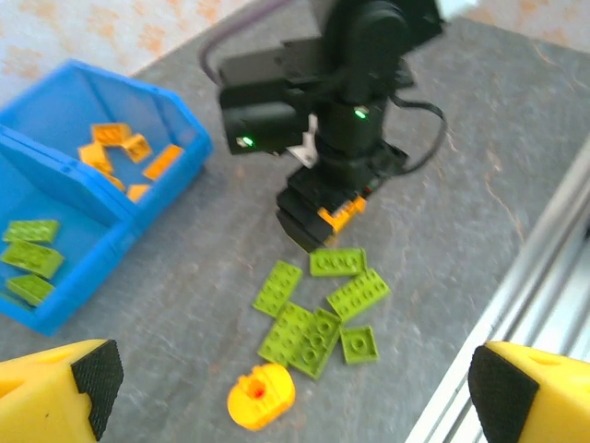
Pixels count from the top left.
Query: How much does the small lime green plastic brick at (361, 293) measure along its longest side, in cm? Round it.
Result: That's around 6 centimeters.
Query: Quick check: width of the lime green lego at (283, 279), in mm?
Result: Around 32 millimeters, I'd say.
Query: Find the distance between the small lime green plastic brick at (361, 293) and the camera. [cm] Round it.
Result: 39 centimeters, roughly.
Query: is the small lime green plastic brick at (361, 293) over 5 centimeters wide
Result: No.
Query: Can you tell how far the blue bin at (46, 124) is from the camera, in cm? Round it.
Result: I'd estimate 51 centimeters.
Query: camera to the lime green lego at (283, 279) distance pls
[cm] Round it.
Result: It's roughly 42 centimeters from the lens.
